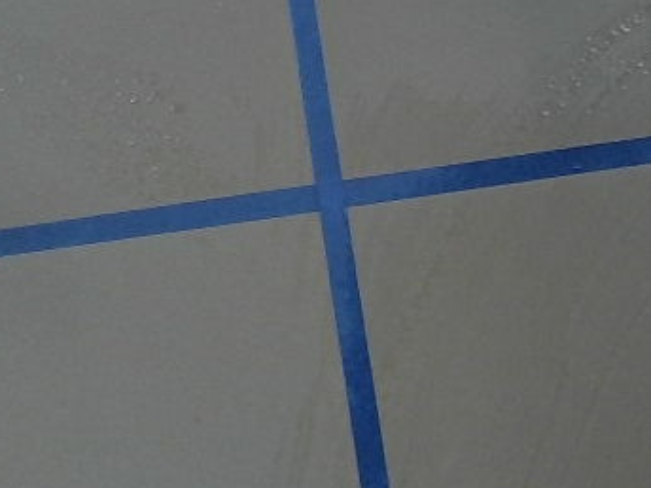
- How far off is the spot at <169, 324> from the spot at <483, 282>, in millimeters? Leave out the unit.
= 117
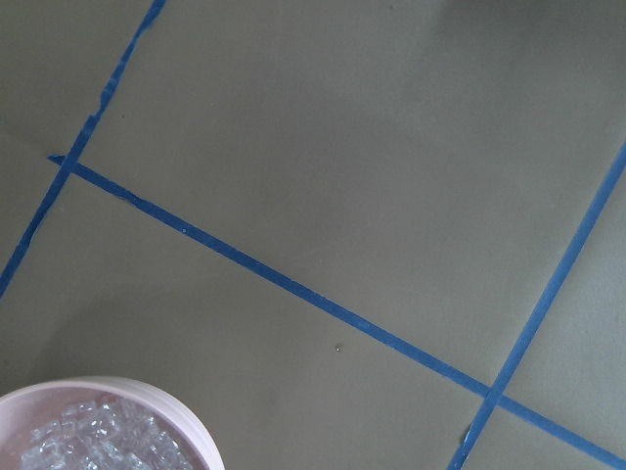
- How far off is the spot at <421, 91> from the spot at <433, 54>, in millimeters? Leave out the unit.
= 33
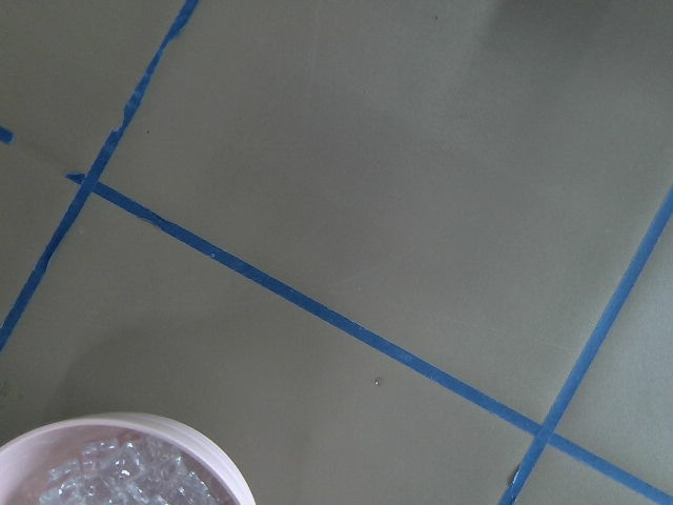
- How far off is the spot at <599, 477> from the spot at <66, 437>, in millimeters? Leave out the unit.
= 384
